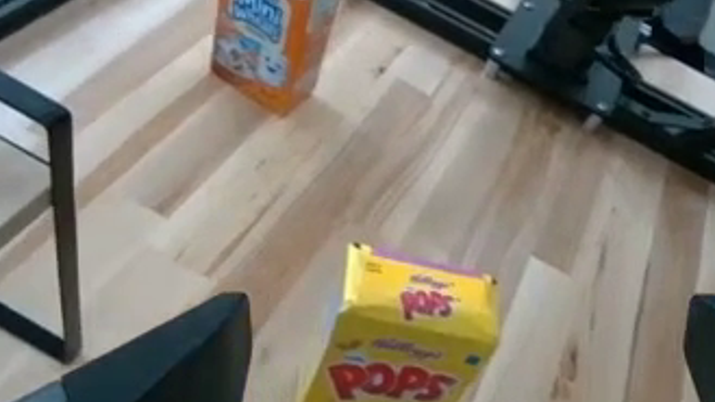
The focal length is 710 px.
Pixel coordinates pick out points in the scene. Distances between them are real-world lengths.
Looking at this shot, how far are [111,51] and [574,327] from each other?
398 millimetres

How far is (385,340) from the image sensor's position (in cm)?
31.2

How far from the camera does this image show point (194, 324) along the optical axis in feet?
0.307

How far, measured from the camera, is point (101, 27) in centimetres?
56.2

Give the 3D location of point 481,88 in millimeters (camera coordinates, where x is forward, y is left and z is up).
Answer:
(642, -115, 104)

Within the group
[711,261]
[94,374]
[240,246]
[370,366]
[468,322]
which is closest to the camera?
[94,374]

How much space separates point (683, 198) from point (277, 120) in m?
0.366

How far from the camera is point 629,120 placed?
0.645 m

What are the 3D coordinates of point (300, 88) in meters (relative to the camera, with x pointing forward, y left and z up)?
(0.539, 0.041, 0.085)

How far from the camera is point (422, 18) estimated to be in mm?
677

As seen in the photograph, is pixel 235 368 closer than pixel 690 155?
Yes

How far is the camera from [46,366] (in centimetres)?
37.9

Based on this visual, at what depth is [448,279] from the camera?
1.039 ft

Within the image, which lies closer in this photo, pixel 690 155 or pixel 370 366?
pixel 370 366

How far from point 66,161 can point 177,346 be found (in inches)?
8.04

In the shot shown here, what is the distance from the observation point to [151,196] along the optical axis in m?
0.467

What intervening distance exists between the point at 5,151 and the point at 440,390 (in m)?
0.213

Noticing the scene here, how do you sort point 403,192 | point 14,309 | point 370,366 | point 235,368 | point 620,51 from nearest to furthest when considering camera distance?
point 235,368, point 370,366, point 14,309, point 403,192, point 620,51

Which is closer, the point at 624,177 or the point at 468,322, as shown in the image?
the point at 468,322

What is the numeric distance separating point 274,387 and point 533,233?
24.1 cm

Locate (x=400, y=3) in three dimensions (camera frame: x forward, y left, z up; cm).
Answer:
(67.9, -4.3, 19.1)

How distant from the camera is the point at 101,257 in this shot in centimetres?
42.8

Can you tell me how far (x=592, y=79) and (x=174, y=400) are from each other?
2.074 feet
